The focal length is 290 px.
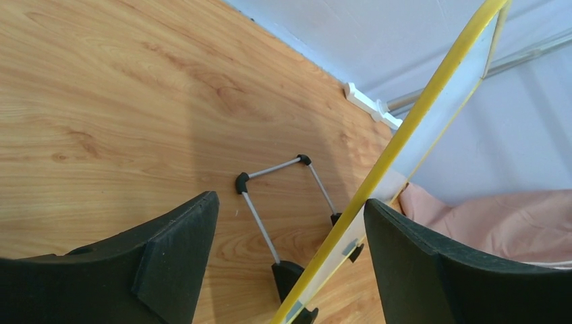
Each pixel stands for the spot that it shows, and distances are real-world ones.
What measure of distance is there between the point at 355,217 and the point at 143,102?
8.24 inches

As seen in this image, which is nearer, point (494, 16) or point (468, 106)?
point (494, 16)

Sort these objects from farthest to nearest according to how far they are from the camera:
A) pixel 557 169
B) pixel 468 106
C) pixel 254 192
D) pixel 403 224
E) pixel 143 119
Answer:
1. pixel 468 106
2. pixel 557 169
3. pixel 254 192
4. pixel 143 119
5. pixel 403 224

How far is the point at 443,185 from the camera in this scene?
858mm

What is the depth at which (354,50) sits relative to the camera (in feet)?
1.999

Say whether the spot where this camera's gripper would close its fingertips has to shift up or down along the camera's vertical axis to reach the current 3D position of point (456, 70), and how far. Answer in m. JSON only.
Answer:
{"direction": "up", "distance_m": 0.058}

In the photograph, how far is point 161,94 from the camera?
0.887 ft

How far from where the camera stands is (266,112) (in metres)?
0.398

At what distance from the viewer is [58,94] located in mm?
202

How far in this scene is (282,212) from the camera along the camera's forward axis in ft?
1.174

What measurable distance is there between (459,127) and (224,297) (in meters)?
0.841

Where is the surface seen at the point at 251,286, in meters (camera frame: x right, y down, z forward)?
(-0.039, 0.118, 0.282)

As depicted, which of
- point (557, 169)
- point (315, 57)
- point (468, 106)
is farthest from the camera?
point (468, 106)

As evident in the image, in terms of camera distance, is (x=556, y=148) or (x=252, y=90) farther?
(x=556, y=148)

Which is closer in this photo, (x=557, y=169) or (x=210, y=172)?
(x=210, y=172)

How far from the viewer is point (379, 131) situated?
31.55 inches

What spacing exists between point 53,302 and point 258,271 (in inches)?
10.13

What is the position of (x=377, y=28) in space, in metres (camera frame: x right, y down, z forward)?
(0.167, -0.263, 0.559)

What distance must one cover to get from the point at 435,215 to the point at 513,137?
295mm

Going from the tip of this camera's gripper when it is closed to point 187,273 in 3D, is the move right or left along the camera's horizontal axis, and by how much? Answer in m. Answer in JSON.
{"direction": "left", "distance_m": 0.038}

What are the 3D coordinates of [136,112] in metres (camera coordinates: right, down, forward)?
(-0.131, -0.045, 0.245)

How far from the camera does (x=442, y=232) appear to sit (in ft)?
2.405

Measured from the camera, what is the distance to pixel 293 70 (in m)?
0.503

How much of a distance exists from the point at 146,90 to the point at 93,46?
0.050 metres

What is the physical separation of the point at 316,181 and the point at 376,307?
0.753 feet

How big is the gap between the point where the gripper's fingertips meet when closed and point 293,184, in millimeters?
243

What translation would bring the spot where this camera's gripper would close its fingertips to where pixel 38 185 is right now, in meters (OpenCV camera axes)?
(-0.155, -0.006, 0.028)
